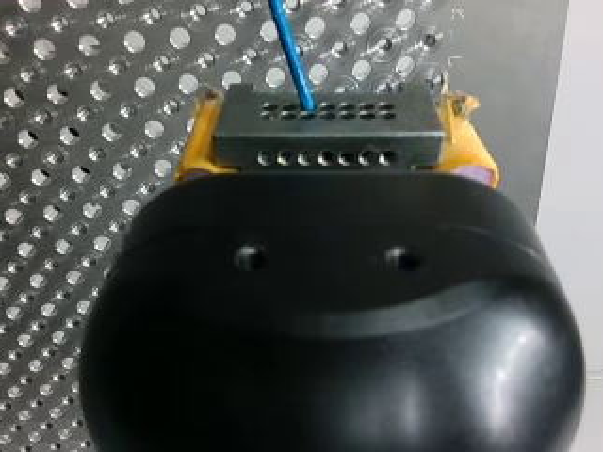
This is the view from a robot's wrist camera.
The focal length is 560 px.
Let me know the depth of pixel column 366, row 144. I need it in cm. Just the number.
10.6
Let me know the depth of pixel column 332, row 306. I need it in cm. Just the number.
6.5
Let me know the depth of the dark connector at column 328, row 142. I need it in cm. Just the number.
10.5
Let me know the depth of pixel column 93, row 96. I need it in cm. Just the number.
25.6
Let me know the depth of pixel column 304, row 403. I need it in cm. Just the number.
6.1
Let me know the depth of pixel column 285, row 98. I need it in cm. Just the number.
11.6
